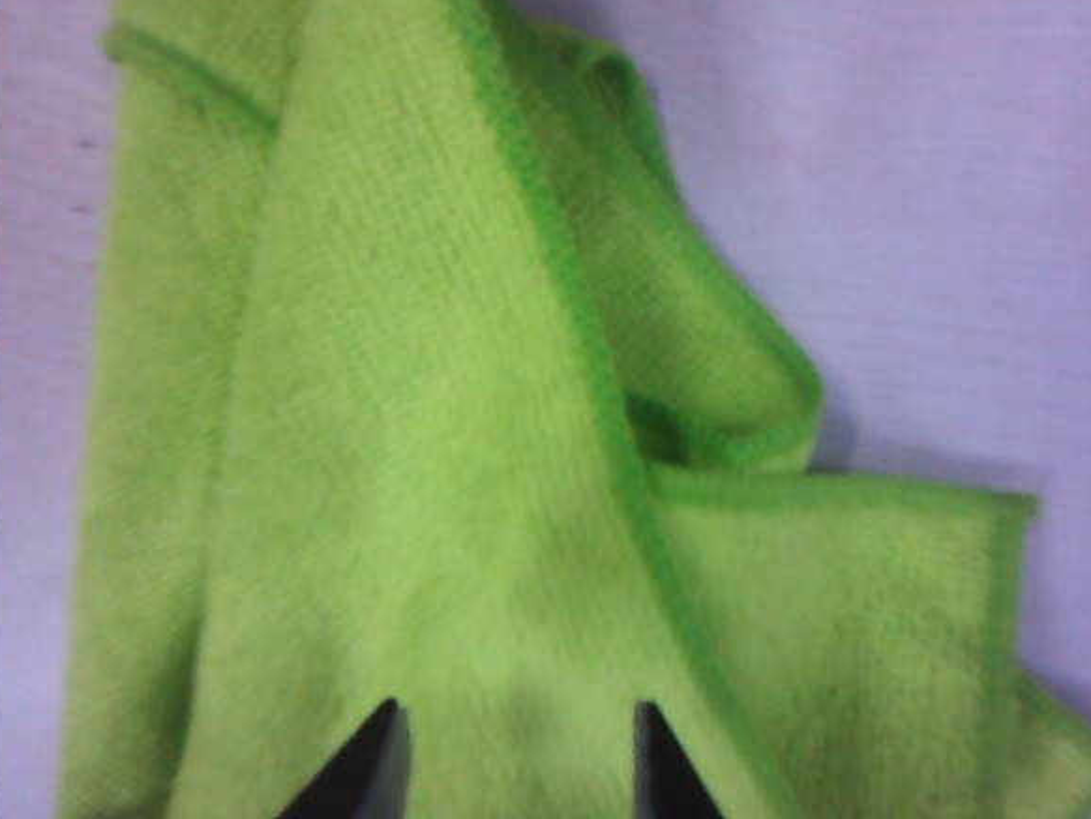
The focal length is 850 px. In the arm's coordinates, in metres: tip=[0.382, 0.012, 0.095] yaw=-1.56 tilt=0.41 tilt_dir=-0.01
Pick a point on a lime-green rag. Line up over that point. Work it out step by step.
Lime-green rag: at (456, 482)
Going straight down, the gripper lands at: (542, 584)
Error right in the picture ≈ -0.014 m
Error up in the picture ≈ 0.016 m
Picture right, in the arm's axes = (cos(yaw), sin(yaw)) = (cos(-1.56), sin(-1.56)) = (0.011, -1.000)
Picture up, in the arm's axes = (-sin(yaw), cos(yaw)) = (1.000, 0.011)
Move = error right × picture right + error up × picture up = -0.014 × (0.011, -1.000) + 0.016 × (1.000, 0.011) = (0.016, 0.014) m
Target = tip + move = (0.382, 0.012) + (0.016, 0.014) = (0.398, 0.026) m
Distance to move = √(0.016² + 0.014²) = 0.021 m
Already lined up (within 0.02 m)? 0.021 ≥ 0.02, so no
